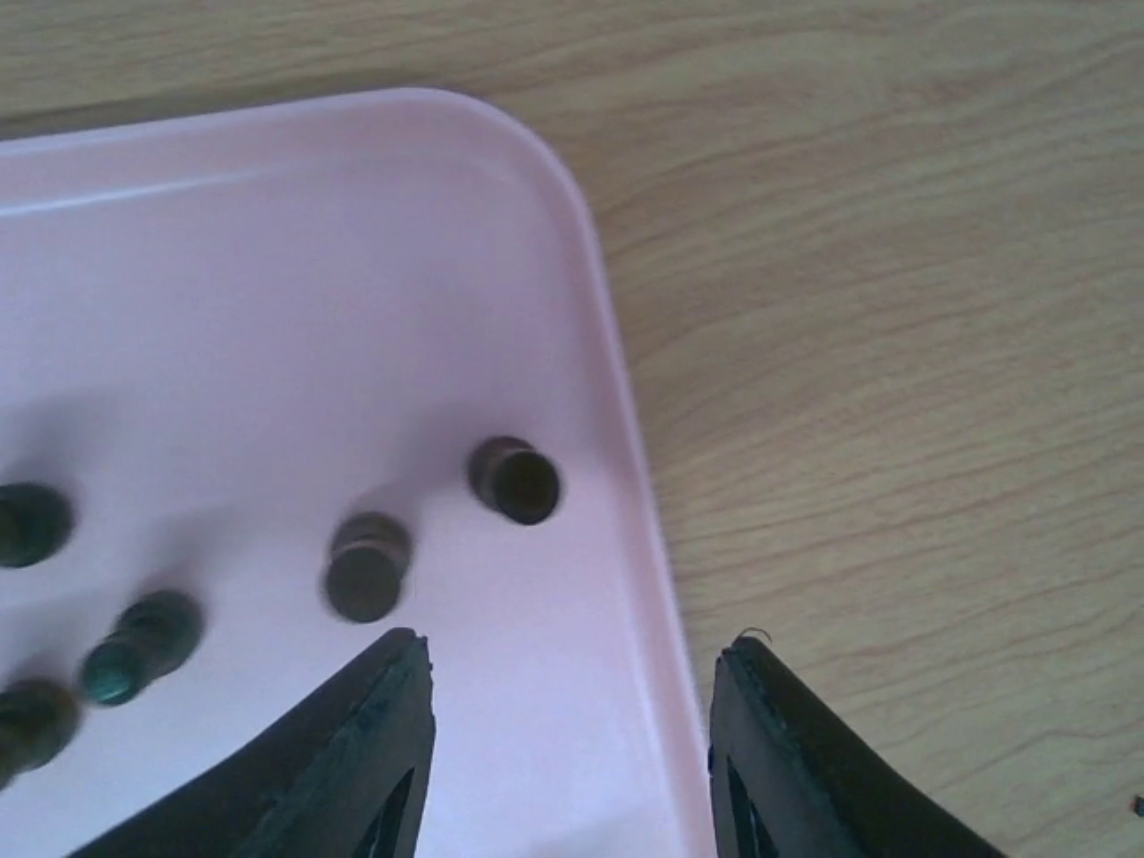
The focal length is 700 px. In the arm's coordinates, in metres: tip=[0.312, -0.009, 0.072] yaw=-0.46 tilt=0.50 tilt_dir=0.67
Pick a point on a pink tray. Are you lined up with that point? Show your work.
Pink tray: pixel (538, 215)
Where the gripper would land: (519, 582)
Error right in the picture ≈ 0.003 m
Error up in the picture ≈ 0.080 m
Picture right, in the arm's axes = (cos(yaw), sin(yaw)) = (cos(-0.46), sin(-0.46)) = (0.896, -0.444)
Picture up, in the arm's axes = (-sin(yaw), cos(yaw)) = (0.444, 0.896)
Move = error right × picture right + error up × picture up = 0.003 × (0.896, -0.444) + 0.080 × (0.444, 0.896) = (0.038, 0.070) m
Target = tip + move = (0.312, -0.009) + (0.038, 0.070) = (0.350, 0.061) m
Distance to move = √(0.038² + 0.070²) = 0.080 m
Lined up (within 0.02 m)? 0.080 ≥ 0.02, so no
